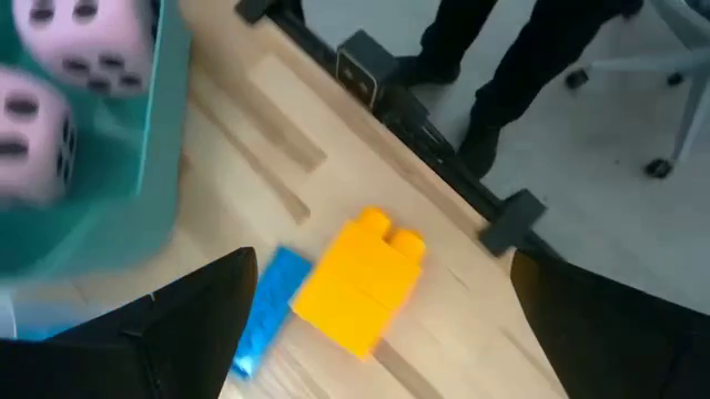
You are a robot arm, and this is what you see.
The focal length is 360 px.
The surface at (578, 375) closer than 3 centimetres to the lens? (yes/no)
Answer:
no
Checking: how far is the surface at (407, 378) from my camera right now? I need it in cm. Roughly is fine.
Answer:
The camera is 27 centimetres from the surface at (407, 378).
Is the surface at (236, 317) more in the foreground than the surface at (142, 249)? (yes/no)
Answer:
yes
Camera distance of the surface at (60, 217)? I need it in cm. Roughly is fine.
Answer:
The depth is 29 centimetres.
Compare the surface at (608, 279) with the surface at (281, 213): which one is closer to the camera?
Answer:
The surface at (608, 279) sits closer.
